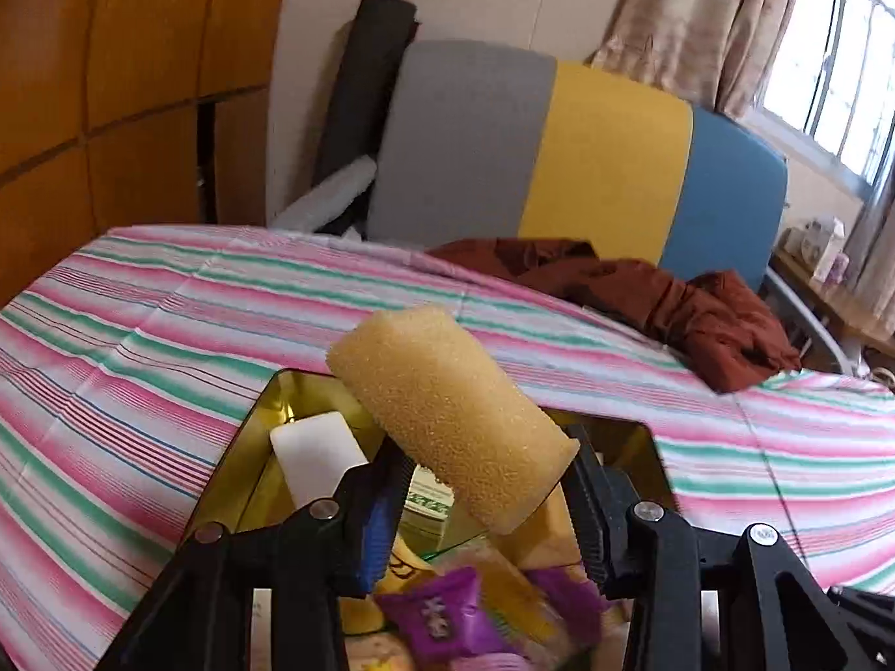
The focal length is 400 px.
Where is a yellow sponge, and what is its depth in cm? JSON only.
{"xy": [454, 416], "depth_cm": 8.9}
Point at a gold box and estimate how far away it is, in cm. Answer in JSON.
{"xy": [239, 446], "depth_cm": 20.7}
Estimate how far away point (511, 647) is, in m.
0.148
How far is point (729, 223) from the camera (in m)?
0.923
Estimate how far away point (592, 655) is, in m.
0.156
